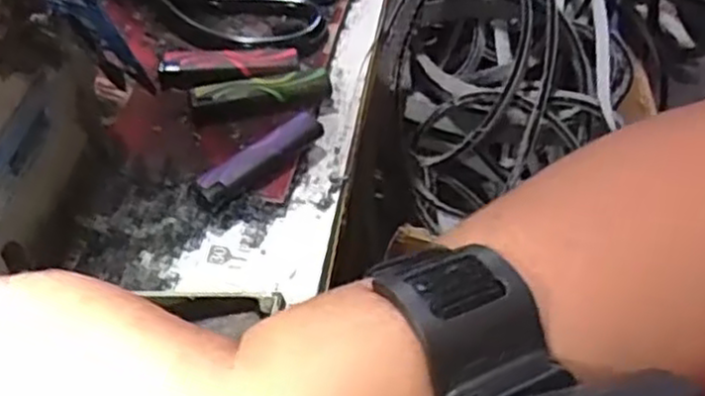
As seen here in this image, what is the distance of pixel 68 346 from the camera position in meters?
0.186

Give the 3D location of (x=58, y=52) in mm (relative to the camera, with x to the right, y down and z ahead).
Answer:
(-124, -61, 314)

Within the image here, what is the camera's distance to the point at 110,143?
1.278ft

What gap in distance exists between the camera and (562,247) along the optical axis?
218mm

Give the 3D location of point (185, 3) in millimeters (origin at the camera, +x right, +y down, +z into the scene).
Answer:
(-105, -123, 468)

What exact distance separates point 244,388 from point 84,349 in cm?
4.1

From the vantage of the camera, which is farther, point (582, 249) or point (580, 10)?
point (580, 10)

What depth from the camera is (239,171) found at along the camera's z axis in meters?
0.371

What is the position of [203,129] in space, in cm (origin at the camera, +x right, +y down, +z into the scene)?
(-8.1, -3.8, 40.5)

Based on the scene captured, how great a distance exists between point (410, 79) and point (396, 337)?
1.757ft

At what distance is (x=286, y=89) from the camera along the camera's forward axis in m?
0.414

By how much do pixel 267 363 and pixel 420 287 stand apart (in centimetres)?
4.5

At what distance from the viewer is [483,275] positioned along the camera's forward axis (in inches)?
7.97

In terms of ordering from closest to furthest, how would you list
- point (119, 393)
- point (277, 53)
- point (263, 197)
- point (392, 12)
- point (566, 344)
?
point (119, 393), point (566, 344), point (263, 197), point (277, 53), point (392, 12)

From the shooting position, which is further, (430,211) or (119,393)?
(430,211)

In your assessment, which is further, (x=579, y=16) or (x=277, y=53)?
(x=579, y=16)

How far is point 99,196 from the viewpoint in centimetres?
36.5

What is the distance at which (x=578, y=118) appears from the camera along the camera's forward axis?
0.638m

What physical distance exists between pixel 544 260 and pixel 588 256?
13 mm

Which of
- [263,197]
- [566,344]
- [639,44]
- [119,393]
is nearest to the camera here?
[119,393]

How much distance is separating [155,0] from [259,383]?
0.342m

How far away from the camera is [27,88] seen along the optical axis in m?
0.292

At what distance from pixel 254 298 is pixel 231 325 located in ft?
0.050
